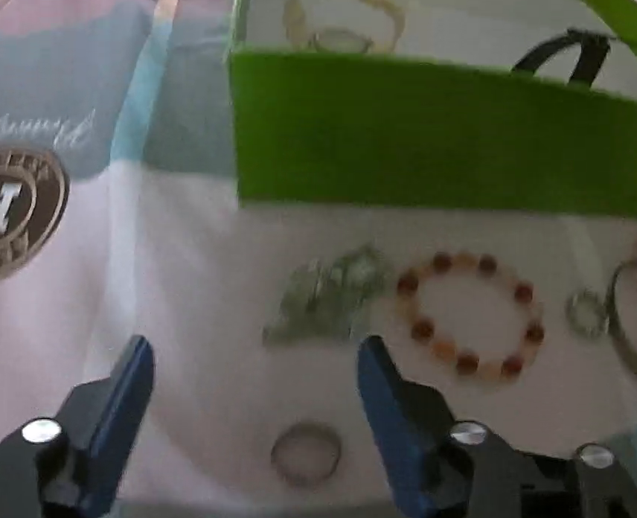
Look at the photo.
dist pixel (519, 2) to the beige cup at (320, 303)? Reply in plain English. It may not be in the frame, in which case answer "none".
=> none
Pick the farther one: pixel (119, 402) or pixel (522, 411). Reply in plain English.
=> Between pixel (119, 402) and pixel (522, 411), the greater distance from the camera belongs to pixel (522, 411).
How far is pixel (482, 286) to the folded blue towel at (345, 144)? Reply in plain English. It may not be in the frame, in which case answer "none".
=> none
Depth reading at the green box at (469, 142)? Reply in plain English. It may not be in the frame, in which case answer "none".
=> The camera sees the green box at (469, 142) at a depth of 6.3 in.
Find a pale watch and give the pixel. It may not be in the frame, in which case answer "none".
=> (342, 13)
distance from camera to pixel (203, 151)? Reply in plain English.
=> From the viewpoint of this photo, pixel (203, 151) is 7.7 in away.
